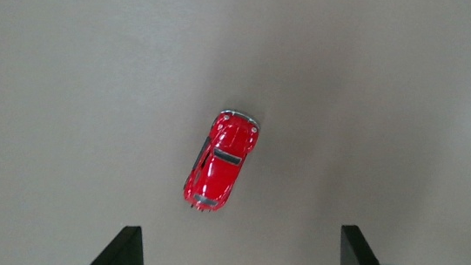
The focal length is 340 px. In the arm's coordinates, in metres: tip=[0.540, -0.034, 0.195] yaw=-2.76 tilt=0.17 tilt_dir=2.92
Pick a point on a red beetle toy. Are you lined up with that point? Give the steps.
Red beetle toy: at (223, 160)
Going straight down, the gripper lands at: (228, 134)
Offset right in the picture ≈ -0.006 m
Offset up in the picture ≈ -0.026 m
Picture right, in the arm's axes = (cos(yaw), sin(yaw)) = (cos(-2.76), sin(-2.76)) = (-0.928, -0.372)
Picture up, in the arm's axes = (-sin(yaw), cos(yaw)) = (0.372, -0.928)
Move = offset right · picture right + offset up · picture up = -0.006 · (-0.928, -0.372) + (-0.026) · (0.372, -0.928) = (-0.004, 0.026) m
Goal = tip + move = (0.540, -0.034) + (-0.004, 0.026) = (0.536, -0.008) m
Distance to move = √((-0.004)² + 0.026²) = 0.026 m
Lined up (within 0.02 m)? 0.026 ≥ 0.02, so no
